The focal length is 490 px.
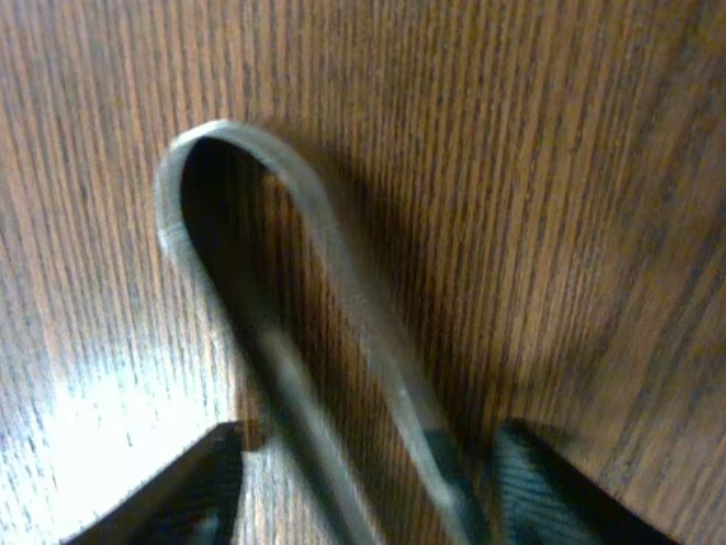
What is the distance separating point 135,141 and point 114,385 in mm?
49

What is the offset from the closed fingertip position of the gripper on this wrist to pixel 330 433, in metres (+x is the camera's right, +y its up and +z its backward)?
(-0.007, 0.001, -0.005)

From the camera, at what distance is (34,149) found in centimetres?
8.3

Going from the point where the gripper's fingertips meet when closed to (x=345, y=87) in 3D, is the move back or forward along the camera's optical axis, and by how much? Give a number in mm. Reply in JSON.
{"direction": "back", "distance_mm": 19}

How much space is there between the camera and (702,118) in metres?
0.074

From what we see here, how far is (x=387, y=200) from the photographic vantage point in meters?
0.082

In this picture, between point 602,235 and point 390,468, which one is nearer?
point 602,235

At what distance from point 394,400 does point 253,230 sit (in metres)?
0.042

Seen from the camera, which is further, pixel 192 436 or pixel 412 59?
pixel 192 436

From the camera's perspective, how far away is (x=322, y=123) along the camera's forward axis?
0.257 feet

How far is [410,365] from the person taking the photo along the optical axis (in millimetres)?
92

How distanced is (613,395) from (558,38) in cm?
6.5

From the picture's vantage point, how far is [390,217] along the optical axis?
3.26 inches

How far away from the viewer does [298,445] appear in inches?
3.96

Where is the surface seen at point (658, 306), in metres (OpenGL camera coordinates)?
(0.052, -0.006, -0.085)

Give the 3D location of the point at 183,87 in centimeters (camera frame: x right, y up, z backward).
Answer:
(-2.8, 2.9, -7.8)

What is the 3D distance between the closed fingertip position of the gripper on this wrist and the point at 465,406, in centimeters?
2.1

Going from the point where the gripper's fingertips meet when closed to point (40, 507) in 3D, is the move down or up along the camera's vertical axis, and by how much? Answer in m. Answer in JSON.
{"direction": "down", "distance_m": 0.020}

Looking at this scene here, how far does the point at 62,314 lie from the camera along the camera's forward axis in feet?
0.309

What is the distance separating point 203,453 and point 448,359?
45mm

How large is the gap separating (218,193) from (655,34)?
0.236 feet

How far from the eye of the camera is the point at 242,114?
0.258ft

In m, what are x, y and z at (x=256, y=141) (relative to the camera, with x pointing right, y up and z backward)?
(-0.017, 0.021, -0.078)

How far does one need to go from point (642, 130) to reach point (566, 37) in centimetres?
1.9
